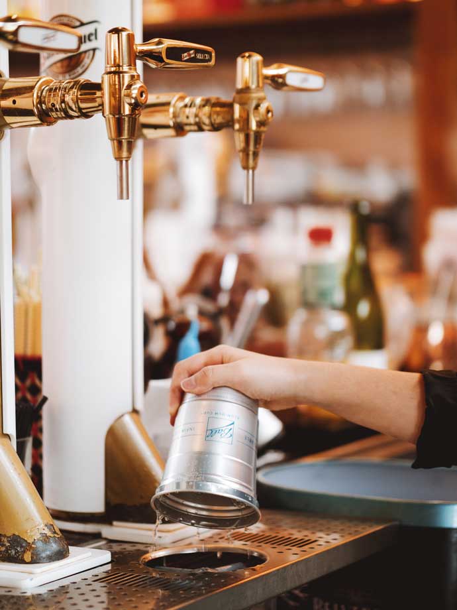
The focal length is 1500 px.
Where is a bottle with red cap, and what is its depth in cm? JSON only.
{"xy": [320, 305], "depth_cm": 224.2}
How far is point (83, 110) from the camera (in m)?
1.284
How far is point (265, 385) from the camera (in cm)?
132.9
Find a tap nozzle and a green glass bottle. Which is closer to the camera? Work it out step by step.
Tap nozzle: at (121, 100), depth ≈ 127.1 cm
Green glass bottle: at (363, 296), depth ≈ 228.4 cm
Compare the depths: 127.1 < 228.4
Answer: tap nozzle
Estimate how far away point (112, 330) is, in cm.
145.0
